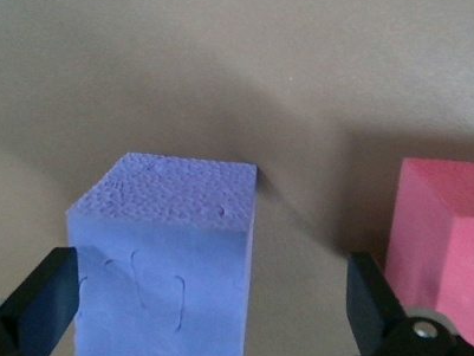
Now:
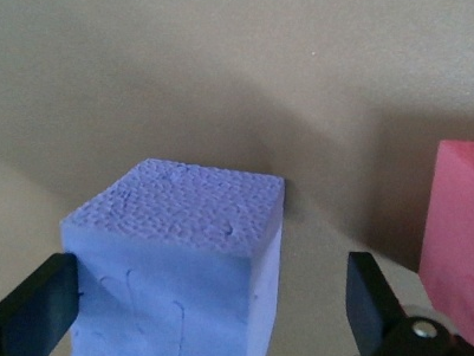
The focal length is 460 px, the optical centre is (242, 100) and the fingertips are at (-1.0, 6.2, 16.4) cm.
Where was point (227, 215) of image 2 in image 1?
[216, 199]
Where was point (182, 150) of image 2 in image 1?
[160, 145]
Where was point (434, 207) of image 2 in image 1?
[397, 216]
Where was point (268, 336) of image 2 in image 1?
[247, 309]
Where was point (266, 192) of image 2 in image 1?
[244, 177]
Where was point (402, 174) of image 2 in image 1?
[368, 185]
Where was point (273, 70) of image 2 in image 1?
[253, 90]
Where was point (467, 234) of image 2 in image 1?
[423, 243]
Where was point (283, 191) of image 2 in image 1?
[256, 177]
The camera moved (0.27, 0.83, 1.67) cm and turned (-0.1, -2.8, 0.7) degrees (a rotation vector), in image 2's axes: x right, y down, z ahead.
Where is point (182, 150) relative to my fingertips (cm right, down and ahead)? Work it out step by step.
Same point in image 1: (160, 145)
Lens distortion: small
With the camera's turn undone = (160, 145) rotated by (0.1, 2.8, -0.7) degrees = (184, 145)
Parallax in y = 145 - 150 = -5 px, too small to triangulate
Depth ≈ 19.1 cm
Right of the camera = (x - centre x) * depth / focal length = (182 - 242) * 19.1 / 460 = -2.5 cm
Down from the camera = (y - centre y) * depth / focal length = (150 - 100) * 19.1 / 460 = 2.1 cm
Offset = (right, down, depth) - fingertips = (-2.5, 2.1, 19.1) - (-1.0, 6.2, 16.4) = (-1.5, -4.1, 2.7) cm
Is that point where the fingertips would close? no
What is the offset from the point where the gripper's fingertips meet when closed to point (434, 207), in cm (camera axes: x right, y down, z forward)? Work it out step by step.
Same point in image 1: (397, 216)
Lens distortion: small
With the camera's turn undone = (397, 216) rotated by (0.1, 2.8, -0.7) degrees = (424, 215)
Parallax in x = 424 - 434 = -10 px
Pixels from centre = 424 - 242 = 182 px
Depth = (focal length * move right - pixels from centre * move ahead) / parallax = (460 * 0.27 - 182 * 1.67) / (-10) = (124.2 - 303.94) / (-10) = -179.74 / (-10) = 18.0 cm
Right of the camera = (x - centre x) * depth / focal length = (434 - 242) * 18.0 / 460 = 7.5 cm
Down from the camera = (y - centre y) * depth / focal length = (207 - 100) * 18.0 / 460 = 4.2 cm
Offset = (right, down, depth) - fingertips = (7.5, 4.2, 18.0) - (-1.0, 6.2, 16.4) = (8.5, -2.0, 1.6) cm
Is that point where the fingertips would close? no
